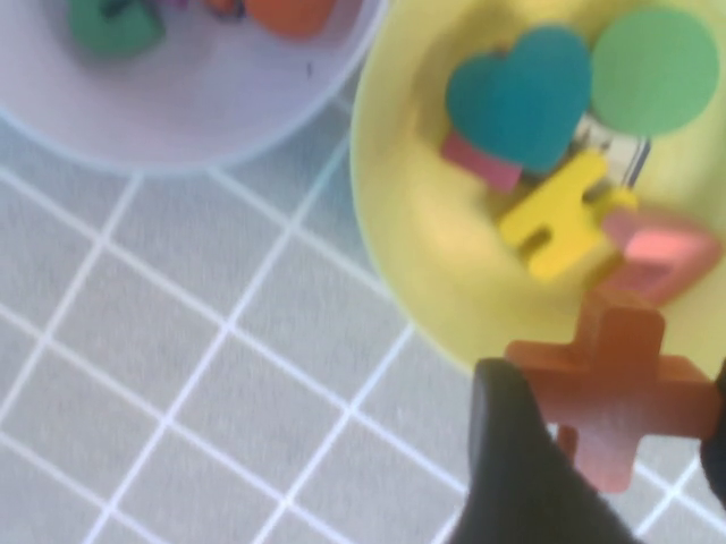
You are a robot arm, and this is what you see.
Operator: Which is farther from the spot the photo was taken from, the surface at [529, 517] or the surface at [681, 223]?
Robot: surface at [681, 223]
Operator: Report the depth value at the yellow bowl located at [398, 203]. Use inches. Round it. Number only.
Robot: 8
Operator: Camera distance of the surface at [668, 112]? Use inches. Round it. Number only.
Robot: 7
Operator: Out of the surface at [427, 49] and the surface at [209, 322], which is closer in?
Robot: surface at [427, 49]
